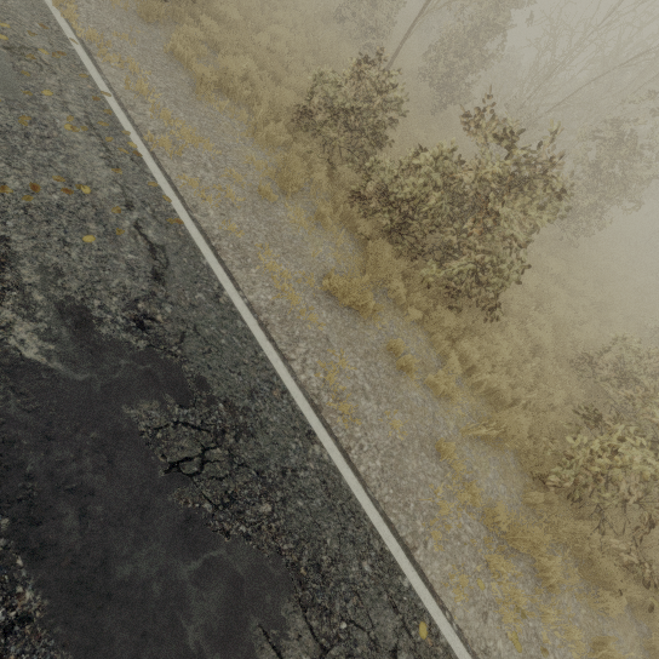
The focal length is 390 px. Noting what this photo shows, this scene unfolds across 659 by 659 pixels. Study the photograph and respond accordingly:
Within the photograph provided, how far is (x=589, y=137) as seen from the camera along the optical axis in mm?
13223

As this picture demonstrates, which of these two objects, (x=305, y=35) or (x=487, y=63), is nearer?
(x=305, y=35)

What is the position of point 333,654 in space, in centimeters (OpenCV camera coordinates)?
(4, 317, 369)

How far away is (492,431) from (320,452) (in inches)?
129

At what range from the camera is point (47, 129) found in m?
5.49

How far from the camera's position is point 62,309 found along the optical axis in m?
4.16

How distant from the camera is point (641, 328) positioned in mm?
13698

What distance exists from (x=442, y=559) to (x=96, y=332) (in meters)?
5.16

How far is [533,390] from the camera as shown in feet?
28.0

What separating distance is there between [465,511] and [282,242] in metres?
5.33

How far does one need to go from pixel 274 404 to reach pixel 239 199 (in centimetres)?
406

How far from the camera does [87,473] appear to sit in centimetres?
346

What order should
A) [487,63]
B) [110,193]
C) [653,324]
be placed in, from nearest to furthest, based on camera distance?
[110,193] < [653,324] < [487,63]

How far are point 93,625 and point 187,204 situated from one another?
555 cm

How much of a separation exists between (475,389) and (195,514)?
5.87 m

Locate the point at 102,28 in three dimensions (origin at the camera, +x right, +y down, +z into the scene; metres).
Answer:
(-4.65, -6.14, 7.94)

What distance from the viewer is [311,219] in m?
7.89

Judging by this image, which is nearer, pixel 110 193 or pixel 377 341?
pixel 110 193

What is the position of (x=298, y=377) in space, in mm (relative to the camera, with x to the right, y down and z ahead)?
(-451, 694, 5534)

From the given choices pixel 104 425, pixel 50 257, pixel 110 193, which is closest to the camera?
pixel 104 425

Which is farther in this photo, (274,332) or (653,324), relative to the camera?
(653,324)

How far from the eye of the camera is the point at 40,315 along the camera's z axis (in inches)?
158

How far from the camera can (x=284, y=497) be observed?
431 cm
